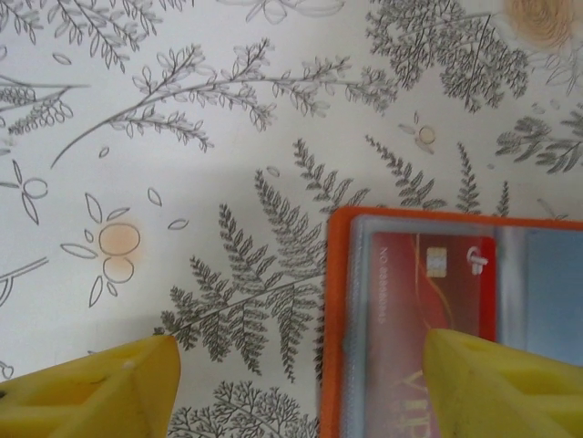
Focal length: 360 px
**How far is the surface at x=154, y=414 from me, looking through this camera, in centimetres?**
8.0

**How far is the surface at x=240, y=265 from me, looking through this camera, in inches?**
5.0

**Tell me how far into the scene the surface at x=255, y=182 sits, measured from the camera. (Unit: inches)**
5.2

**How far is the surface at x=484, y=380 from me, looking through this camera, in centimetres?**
6.5

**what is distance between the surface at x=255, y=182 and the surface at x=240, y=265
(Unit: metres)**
0.031

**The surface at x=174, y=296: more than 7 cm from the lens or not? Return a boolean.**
true

